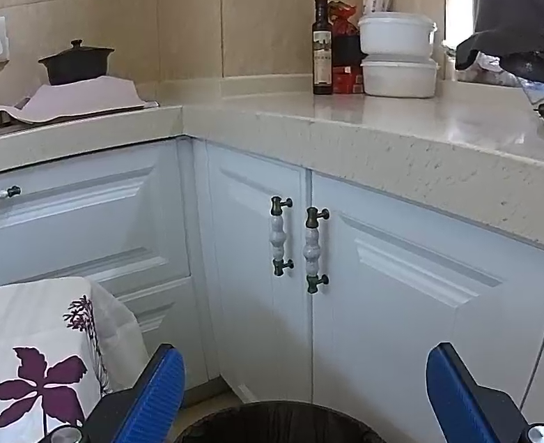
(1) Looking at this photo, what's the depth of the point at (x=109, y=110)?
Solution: 76.8 centimetres
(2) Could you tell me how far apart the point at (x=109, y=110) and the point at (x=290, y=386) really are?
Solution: 61.7 centimetres
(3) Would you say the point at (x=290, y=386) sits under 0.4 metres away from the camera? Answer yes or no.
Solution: No
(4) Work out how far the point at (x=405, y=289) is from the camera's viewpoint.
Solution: 44.2 centimetres
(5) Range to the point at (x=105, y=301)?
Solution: 56.0 centimetres
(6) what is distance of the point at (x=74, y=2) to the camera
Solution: 108.8 centimetres
